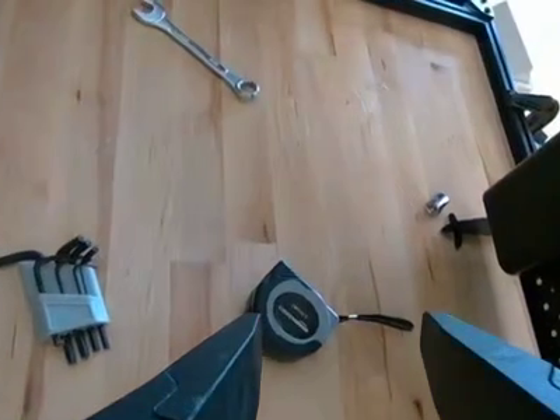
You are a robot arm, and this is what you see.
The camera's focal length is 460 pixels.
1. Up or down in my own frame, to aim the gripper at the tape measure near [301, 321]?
down
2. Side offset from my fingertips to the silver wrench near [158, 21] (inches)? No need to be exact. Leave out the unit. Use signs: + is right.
-6
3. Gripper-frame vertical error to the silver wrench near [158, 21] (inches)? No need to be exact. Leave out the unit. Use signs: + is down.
-4
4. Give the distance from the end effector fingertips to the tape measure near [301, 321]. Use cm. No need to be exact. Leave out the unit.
22
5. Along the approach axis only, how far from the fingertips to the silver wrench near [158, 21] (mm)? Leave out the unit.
379
